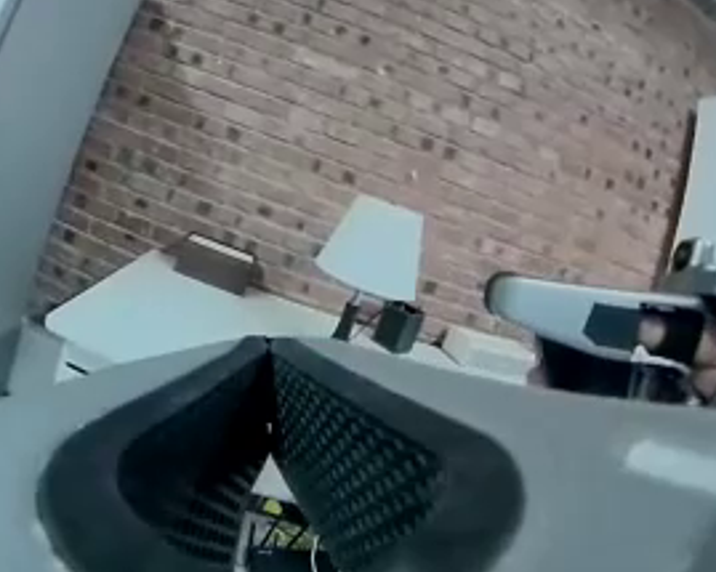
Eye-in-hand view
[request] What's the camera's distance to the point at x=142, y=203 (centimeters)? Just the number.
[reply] 102.1
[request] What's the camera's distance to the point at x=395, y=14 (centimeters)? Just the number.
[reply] 103.0
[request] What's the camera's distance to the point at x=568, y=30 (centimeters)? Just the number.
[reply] 118.3
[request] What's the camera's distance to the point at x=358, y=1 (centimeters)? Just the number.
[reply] 99.2
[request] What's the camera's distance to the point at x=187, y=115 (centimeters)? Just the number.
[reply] 97.7
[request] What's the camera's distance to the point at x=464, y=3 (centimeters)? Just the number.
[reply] 107.0
